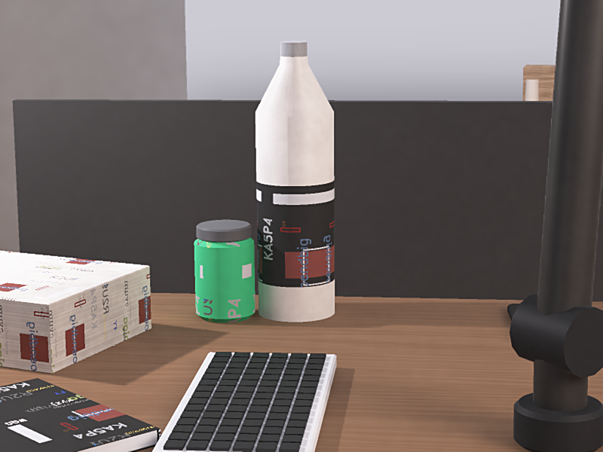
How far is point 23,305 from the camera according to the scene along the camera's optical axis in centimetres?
145.9

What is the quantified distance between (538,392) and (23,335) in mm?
533

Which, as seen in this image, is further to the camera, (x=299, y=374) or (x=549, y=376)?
(x=299, y=374)

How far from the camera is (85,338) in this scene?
4.948 ft

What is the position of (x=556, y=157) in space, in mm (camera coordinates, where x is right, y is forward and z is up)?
(208, 1193, 56)

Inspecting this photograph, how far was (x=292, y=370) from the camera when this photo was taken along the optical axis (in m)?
1.405

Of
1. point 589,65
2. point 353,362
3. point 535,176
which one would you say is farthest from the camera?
point 535,176

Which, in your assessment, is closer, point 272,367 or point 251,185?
point 272,367

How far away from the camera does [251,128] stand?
2078mm

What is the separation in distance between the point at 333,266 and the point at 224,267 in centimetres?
12.8

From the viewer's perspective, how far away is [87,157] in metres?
2.115

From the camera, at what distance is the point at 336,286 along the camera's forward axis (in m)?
2.107

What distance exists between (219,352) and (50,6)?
13.630 feet

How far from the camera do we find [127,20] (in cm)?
599.9

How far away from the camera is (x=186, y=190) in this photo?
2107 millimetres

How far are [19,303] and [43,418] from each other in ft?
0.702

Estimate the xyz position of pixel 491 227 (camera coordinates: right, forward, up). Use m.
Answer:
(0.268, 2.063, -0.003)
